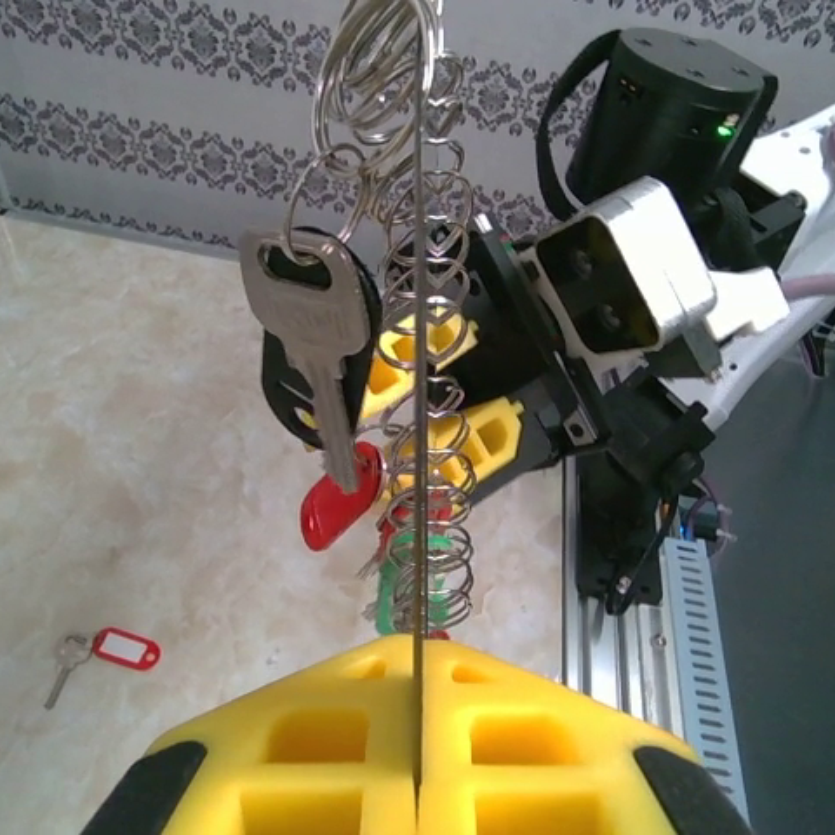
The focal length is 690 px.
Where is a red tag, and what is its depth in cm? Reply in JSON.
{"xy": [122, 647], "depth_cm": 48.7}
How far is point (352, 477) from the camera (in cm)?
20.9
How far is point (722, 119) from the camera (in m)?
0.24
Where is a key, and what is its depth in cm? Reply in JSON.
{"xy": [75, 647], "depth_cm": 48.4}
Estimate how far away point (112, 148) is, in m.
0.79
